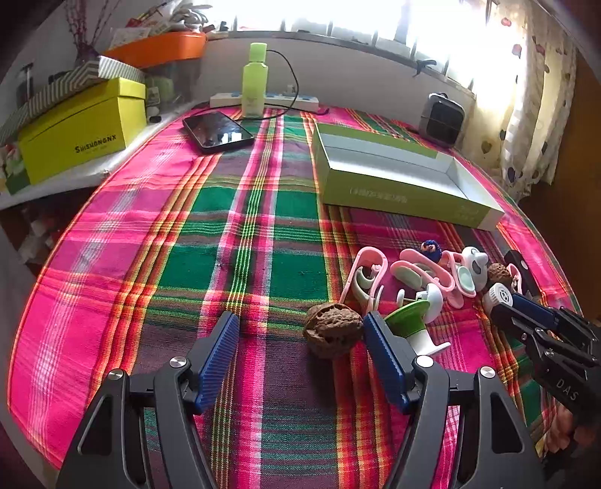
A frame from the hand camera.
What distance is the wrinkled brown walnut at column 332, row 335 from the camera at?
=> About 10.6 cm.
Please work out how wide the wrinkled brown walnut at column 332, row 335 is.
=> About 3.0 cm.
